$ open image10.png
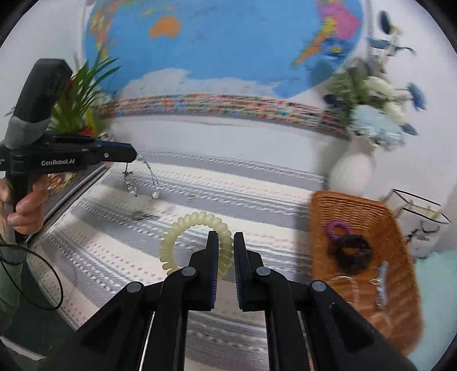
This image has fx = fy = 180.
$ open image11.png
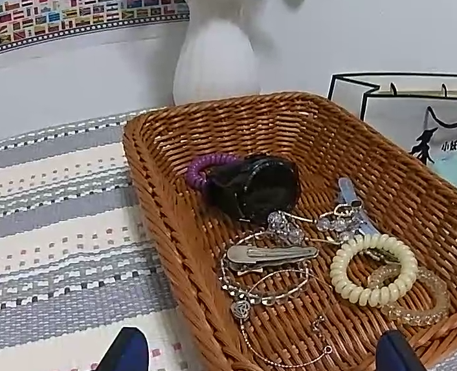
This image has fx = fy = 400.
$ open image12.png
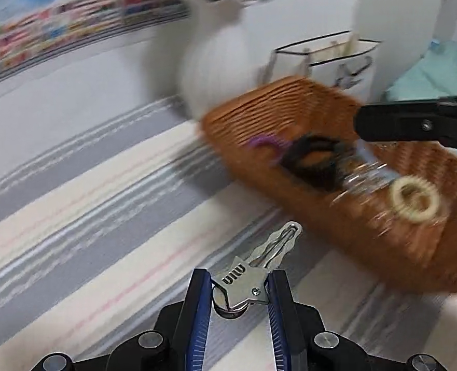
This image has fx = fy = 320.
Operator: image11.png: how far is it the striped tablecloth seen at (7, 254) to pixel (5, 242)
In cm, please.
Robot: 1.8 cm.
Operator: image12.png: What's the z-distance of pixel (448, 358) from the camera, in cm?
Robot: 19.6 cm.
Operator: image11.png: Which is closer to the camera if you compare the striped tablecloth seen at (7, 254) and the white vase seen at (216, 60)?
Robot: The striped tablecloth.
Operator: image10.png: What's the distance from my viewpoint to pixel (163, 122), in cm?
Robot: 47.4 cm.
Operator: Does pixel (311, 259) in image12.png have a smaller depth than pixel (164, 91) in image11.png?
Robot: Yes.
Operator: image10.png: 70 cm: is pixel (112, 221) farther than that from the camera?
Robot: No.
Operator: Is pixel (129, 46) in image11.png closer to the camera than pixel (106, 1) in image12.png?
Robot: No.
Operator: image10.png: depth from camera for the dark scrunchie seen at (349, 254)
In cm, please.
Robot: 19.9 cm.
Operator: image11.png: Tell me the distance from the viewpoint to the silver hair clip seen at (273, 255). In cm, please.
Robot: 24.6 cm.
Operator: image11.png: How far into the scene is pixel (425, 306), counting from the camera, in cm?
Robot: 22.0 cm.
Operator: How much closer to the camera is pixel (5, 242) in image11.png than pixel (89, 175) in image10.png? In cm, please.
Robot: 9.1 cm.
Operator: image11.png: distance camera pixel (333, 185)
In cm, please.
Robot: 34.2 cm.
